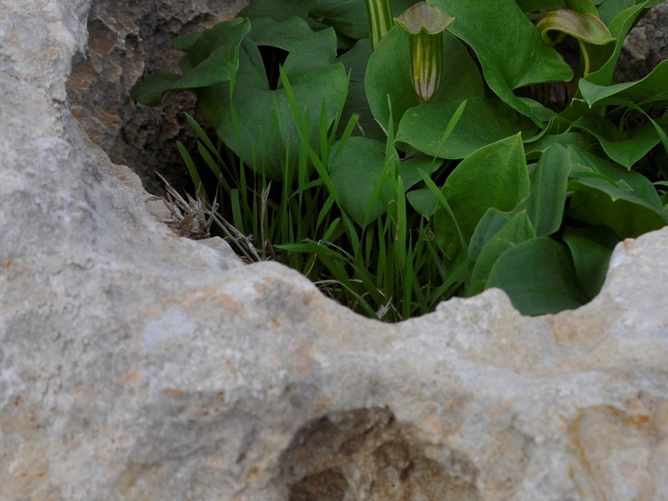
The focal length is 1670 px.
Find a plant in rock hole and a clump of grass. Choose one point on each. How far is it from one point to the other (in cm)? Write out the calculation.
Plant in rock hole: pixel (484, 113), depth: about 71.9 cm
Clump of grass: pixel (321, 225), depth: about 71.5 cm
Offset in the image plane: about 8.5 cm
Depth offset = 71.9 - 71.5 = 0.4 cm
Straight-line distance = sqrt(offset in the image plane^2 + depth offset^2) = sqrt(8.5^2 + 0.4^2) = 8.5 cm
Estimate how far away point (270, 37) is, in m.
0.76
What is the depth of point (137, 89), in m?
0.74
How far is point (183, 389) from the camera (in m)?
0.52
